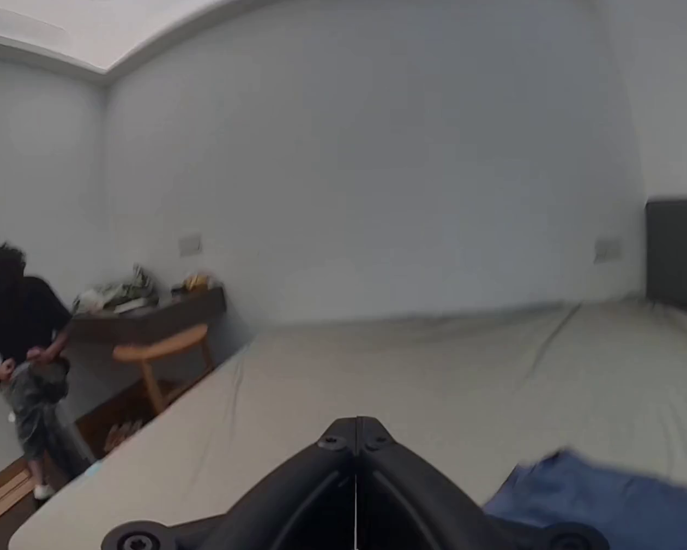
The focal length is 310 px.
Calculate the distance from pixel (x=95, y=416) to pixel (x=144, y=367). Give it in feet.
3.6 ft
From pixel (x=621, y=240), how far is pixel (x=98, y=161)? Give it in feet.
10.6 ft
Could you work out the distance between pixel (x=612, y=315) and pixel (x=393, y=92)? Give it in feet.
4.5 ft
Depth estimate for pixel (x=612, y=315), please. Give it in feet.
3.2 ft
